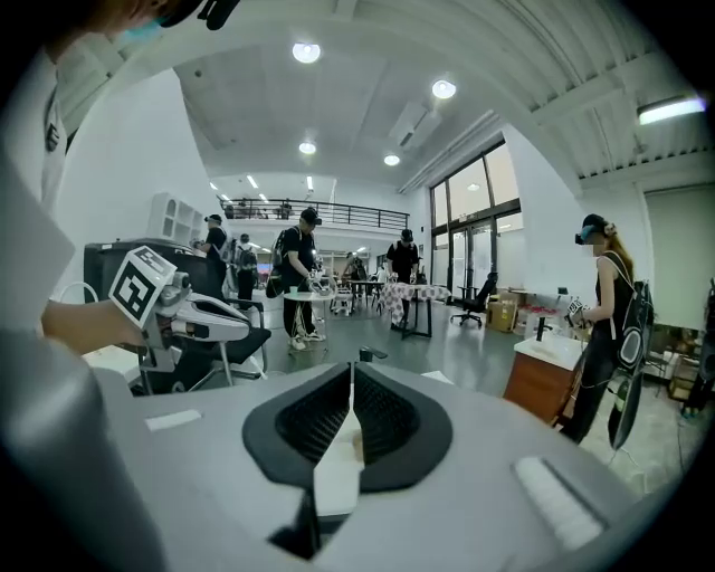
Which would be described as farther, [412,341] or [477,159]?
[477,159]

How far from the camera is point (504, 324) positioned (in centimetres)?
233.6

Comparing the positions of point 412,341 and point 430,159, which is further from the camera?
point 430,159

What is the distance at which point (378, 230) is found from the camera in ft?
20.204

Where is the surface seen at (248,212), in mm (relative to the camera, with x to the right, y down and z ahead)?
(-3878, -2474, 5381)

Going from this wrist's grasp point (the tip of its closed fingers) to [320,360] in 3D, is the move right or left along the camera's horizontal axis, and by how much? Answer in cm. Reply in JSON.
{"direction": "left", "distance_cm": 34.6}

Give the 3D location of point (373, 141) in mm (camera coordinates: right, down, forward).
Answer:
(650, -4625, 4675)

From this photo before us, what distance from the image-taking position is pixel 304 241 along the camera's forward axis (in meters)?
1.738

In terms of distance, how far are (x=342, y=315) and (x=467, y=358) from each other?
2367 mm

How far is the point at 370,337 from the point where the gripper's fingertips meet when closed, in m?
2.312

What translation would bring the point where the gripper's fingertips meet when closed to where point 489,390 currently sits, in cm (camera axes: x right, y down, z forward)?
(111.9, 85.3, 90.7)

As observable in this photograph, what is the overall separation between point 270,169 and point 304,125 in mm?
2408

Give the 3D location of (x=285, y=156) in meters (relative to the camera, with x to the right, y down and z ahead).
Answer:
(-2.540, -4.560, 5.181)

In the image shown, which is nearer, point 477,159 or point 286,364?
point 286,364

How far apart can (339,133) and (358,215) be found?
9.703 feet

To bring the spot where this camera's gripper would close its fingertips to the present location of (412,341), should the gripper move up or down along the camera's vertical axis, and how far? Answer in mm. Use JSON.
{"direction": "down", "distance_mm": 790}

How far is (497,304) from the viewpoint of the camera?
8.192ft

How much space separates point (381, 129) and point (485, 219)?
160.61 inches

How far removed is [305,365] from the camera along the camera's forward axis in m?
1.493

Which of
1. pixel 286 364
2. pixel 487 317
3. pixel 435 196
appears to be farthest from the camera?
pixel 435 196

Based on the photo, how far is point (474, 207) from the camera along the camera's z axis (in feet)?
12.838

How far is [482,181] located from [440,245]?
2.362m

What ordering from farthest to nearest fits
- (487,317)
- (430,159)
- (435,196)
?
(435,196), (430,159), (487,317)

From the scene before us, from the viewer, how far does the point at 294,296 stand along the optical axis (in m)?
1.476

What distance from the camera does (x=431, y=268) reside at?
5.699m

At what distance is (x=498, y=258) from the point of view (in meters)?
3.299

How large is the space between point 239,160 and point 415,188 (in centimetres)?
698.5
